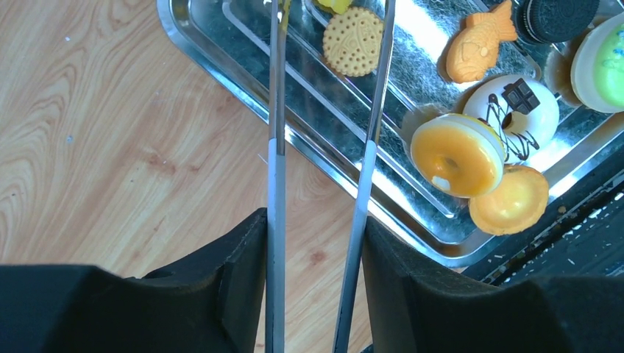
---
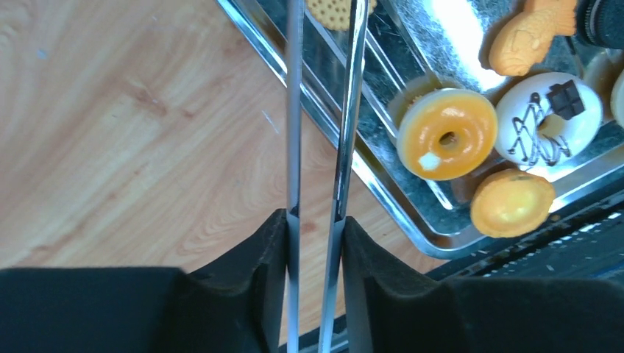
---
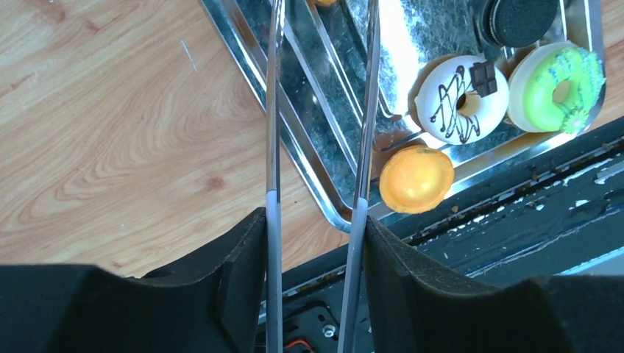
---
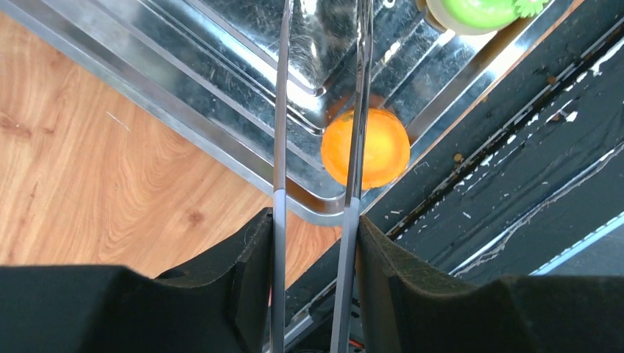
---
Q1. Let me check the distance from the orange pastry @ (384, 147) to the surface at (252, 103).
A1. The orange pastry @ (384, 147) and the surface at (252, 103) sit about 0.105 metres from each other.

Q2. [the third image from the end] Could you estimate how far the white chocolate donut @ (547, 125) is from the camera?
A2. Along the camera's viewing axis, the white chocolate donut @ (547, 125) is 0.223 metres out.

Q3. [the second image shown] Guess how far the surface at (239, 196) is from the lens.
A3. The estimated depth of the surface at (239, 196) from the camera is 0.284 metres.

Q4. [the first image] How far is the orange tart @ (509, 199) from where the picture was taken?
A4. The camera sees the orange tart @ (509, 199) at a depth of 0.255 metres.

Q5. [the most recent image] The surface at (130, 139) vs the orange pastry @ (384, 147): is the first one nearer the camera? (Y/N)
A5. N

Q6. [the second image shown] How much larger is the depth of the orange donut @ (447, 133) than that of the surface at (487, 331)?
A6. The difference in camera distance, the orange donut @ (447, 133) minus the surface at (487, 331), is 0.197 metres.

